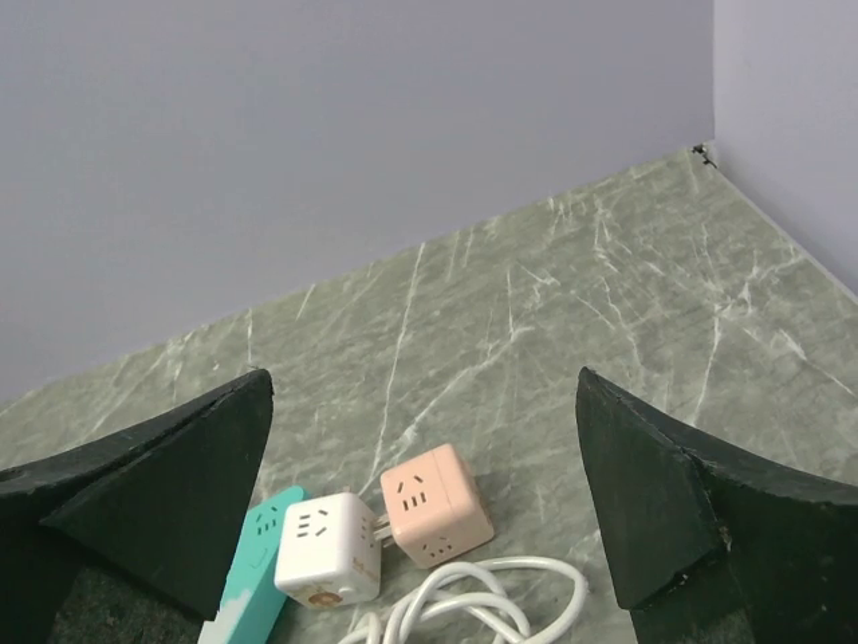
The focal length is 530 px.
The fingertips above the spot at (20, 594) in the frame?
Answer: yes
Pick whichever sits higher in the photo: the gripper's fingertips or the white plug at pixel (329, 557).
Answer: the gripper's fingertips
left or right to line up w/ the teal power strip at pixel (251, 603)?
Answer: left
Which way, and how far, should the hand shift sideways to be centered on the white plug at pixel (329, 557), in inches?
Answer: left: 2.6
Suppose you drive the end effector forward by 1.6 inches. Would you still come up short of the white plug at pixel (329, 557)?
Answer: no
